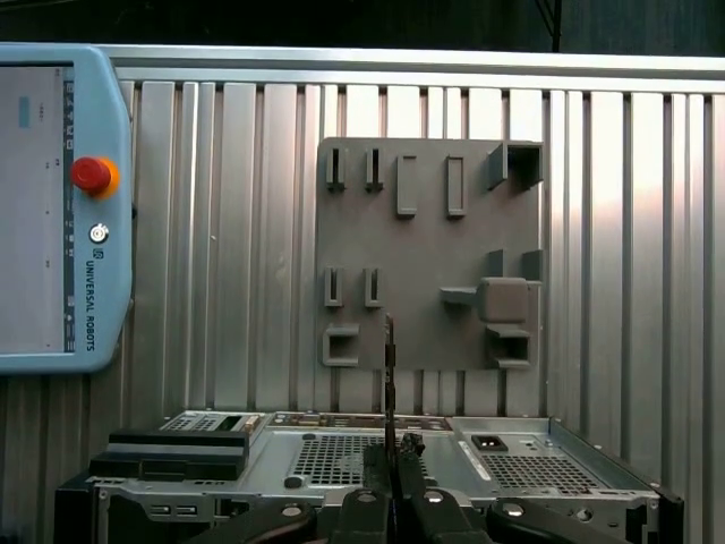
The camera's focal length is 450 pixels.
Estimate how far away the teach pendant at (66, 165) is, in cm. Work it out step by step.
Real span ~ 28.8 cm
Endpoints: (66, 45), (66, 372)
Span in pixels = 372 - 45 = 327 px
Depth = focal length * real span / span in pixels = 450 * 28.8 / 327 = 39.6 cm
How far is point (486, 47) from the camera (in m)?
1.228
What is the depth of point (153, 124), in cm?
42.6
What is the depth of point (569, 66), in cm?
43.0
